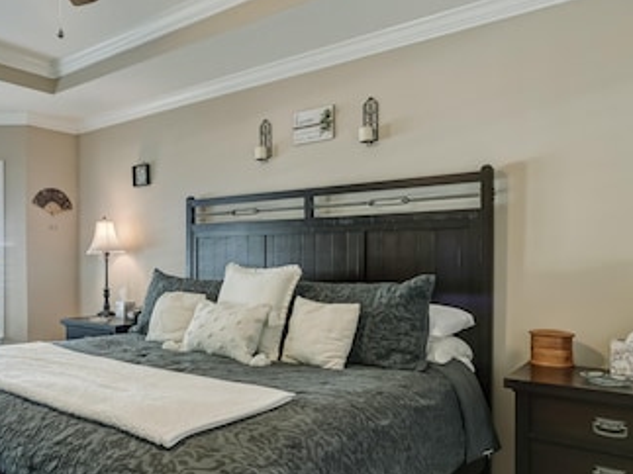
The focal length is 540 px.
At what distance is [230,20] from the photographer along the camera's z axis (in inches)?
125

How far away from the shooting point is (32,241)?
447cm

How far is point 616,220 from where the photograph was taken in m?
2.86

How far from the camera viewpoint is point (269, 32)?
10.6ft

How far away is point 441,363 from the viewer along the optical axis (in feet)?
8.92

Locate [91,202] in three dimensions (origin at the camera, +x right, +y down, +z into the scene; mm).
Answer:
(-2137, -331, 4801)

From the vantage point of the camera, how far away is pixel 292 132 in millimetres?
3727

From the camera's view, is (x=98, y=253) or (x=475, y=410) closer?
(x=475, y=410)

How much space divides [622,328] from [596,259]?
328 millimetres

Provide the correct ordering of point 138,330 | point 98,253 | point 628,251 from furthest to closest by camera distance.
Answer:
point 98,253 > point 138,330 > point 628,251

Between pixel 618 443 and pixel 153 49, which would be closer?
pixel 618 443

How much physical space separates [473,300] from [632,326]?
0.65m

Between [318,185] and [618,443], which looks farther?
[318,185]

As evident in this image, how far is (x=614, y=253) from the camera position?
2855mm

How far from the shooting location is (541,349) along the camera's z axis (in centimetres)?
269

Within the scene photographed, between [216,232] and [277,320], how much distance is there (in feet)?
4.21

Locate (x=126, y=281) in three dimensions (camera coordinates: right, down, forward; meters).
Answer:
(-1.68, 0.39, 4.50)

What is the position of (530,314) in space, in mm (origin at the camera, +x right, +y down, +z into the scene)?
(1019, 403, 2992)

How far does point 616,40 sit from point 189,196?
2.68 m

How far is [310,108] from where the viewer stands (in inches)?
145

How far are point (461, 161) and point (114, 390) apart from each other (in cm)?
224

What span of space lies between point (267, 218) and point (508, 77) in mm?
1610

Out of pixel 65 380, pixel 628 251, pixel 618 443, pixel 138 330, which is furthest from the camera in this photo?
pixel 138 330
